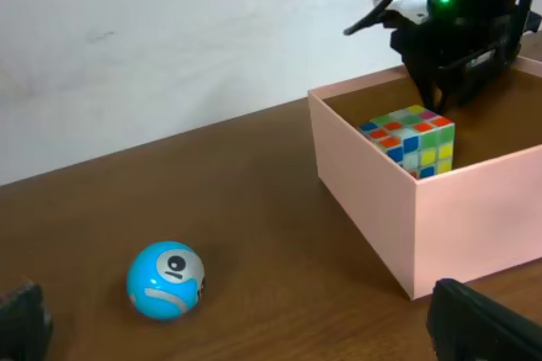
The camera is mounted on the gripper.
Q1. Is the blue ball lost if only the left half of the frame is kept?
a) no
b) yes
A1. a

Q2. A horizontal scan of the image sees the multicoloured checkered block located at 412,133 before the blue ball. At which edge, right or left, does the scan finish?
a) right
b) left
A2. b

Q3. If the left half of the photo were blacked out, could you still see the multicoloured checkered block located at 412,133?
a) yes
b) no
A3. a

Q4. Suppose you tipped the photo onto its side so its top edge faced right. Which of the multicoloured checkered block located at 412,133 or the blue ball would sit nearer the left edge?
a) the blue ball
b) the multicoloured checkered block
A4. a

